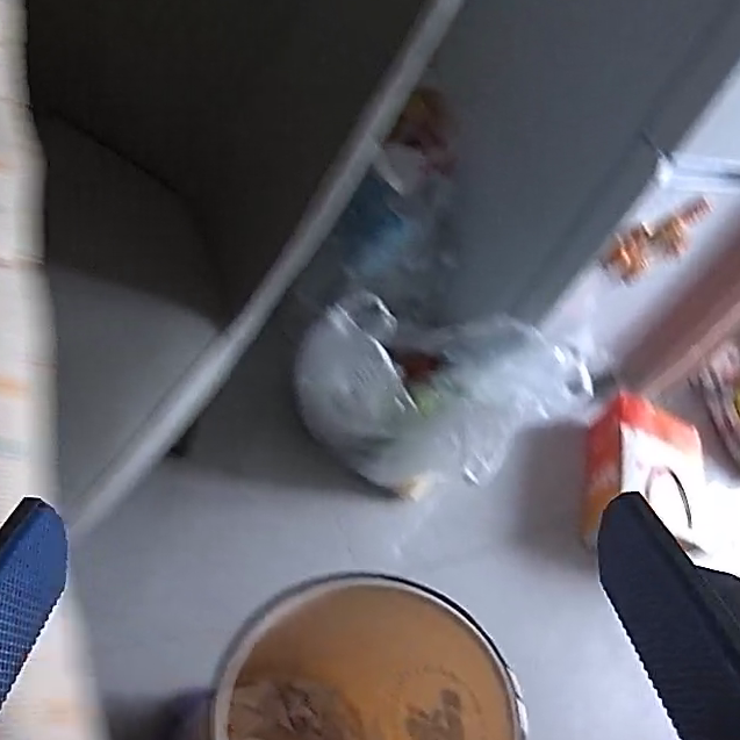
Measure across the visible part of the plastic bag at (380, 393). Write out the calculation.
Physical size ≈ 33.2 cm
Edge pixels: (294, 378), (536, 421)
Size in pixels = √((536 - 294)² + (421 - 378)²) = 246 px
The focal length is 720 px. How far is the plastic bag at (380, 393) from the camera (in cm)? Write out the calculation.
Depth = focal length · physical size / size in pixels = 720 · 33.2 / 246 = 97.2 cm
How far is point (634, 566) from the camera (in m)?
0.094
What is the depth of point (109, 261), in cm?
59.6
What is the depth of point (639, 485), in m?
1.091
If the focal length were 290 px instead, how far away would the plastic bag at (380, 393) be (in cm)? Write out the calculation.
Depth = focal length · physical size / size in pixels = 290 · 33.2 / 246 = 39.1 cm
